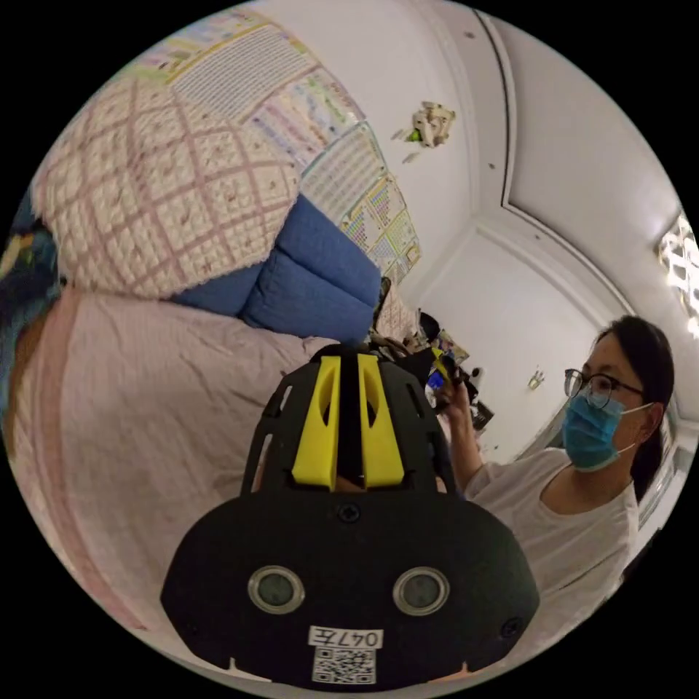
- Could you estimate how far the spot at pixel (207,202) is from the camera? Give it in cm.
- 61.5 centimetres
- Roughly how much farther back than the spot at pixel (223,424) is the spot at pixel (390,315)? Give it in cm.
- 236.2 centimetres
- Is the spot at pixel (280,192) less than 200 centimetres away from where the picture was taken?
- yes
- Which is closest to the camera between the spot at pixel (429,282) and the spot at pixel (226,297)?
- the spot at pixel (226,297)
